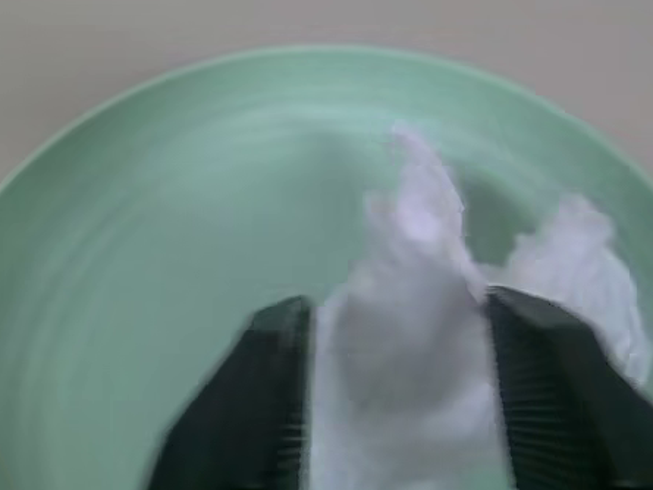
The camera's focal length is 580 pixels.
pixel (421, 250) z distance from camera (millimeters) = 109
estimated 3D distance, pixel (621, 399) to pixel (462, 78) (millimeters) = 127
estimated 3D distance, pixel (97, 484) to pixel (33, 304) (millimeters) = 50
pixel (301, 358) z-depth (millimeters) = 81
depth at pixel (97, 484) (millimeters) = 130
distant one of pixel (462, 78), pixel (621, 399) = pixel (462, 78)
